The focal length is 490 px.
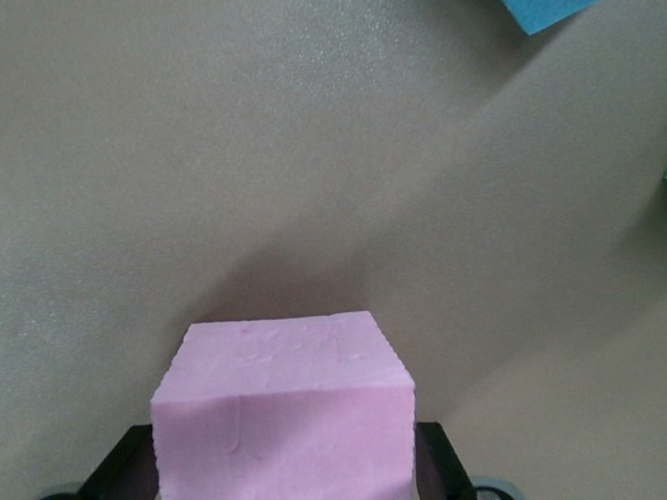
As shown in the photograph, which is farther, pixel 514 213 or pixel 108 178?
pixel 514 213

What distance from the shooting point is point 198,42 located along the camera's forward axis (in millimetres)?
152

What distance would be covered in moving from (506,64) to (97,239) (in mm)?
148

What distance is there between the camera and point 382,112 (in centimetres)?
16.4

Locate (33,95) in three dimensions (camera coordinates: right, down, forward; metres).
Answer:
(-0.093, -0.048, 0.148)

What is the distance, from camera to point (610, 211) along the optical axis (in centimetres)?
18.1

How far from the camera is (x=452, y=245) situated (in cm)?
17.5

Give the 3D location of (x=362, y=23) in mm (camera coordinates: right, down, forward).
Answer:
(9, -73, 158)

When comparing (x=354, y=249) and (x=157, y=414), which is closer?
(x=157, y=414)

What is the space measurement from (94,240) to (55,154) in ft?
0.10

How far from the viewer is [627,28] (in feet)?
0.56

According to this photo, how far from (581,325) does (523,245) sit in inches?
1.59

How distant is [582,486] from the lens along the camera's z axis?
0.20m

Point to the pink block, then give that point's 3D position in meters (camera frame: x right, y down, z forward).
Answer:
(284, 447), at (-0.012, 0.046, 0.114)

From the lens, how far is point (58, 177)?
0.15 m

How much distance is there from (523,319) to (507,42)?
97 mm

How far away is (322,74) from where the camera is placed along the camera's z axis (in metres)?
0.16

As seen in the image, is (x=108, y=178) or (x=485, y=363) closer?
(x=108, y=178)
